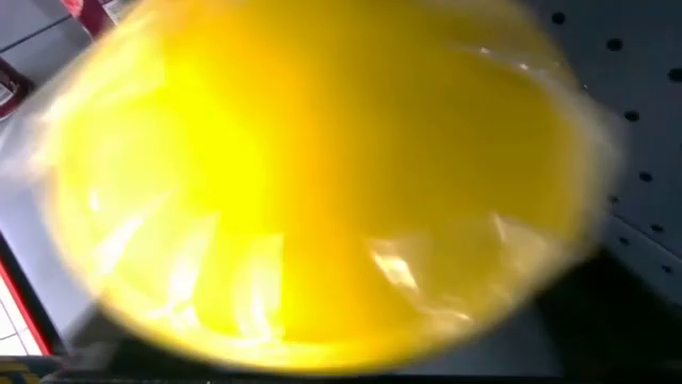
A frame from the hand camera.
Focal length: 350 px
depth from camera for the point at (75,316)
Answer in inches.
Approximately 9.3 inches.
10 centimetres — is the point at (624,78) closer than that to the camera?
No
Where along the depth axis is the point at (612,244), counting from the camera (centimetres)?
About 22.0 centimetres.
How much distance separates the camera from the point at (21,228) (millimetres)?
Approximately 268 millimetres.
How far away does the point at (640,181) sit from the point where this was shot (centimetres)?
The point at (640,181) sits about 18.2 centimetres away.
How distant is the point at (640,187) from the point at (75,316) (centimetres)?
They're about 35.3 centimetres apart.
